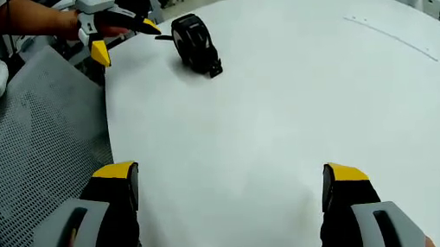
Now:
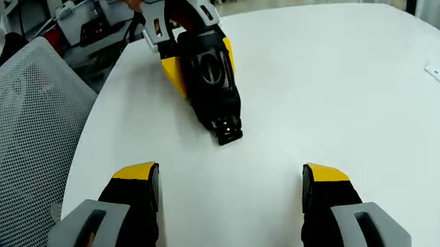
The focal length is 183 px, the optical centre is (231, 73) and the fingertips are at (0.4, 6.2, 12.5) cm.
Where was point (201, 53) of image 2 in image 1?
[189, 27]
